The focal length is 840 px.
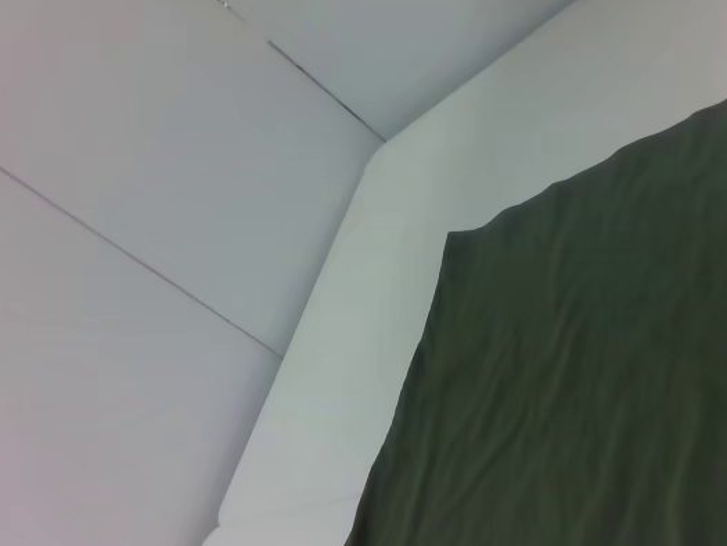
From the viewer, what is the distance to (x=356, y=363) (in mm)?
827

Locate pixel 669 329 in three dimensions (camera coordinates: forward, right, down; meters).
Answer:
(0.503, 0.183, 0.034)

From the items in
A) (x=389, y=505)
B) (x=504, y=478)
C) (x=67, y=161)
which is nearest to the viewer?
(x=504, y=478)

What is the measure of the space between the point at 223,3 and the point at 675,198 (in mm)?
710

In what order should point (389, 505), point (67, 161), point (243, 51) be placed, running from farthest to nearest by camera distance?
point (243, 51), point (67, 161), point (389, 505)

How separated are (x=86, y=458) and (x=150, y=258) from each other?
229mm

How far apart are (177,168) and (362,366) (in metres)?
0.362

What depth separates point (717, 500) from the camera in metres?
0.406

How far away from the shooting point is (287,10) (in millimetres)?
1069

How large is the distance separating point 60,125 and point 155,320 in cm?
23.7

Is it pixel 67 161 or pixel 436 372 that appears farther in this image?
pixel 67 161

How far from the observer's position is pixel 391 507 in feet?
2.052

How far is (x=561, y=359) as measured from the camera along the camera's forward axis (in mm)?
568

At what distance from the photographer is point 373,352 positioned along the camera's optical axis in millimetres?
810

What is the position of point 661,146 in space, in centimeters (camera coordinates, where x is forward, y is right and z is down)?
(62.4, 22.0, -9.4)

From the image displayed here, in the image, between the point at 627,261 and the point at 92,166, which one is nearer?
the point at 627,261

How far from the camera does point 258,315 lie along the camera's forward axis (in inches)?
40.09

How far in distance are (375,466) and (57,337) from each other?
0.395m

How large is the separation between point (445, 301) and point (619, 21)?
319mm

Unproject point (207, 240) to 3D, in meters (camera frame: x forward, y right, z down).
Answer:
(1.002, -0.186, -0.039)

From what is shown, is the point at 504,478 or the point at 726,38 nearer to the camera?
the point at 504,478

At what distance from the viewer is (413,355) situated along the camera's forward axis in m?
0.734

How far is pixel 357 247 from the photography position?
101.9 centimetres
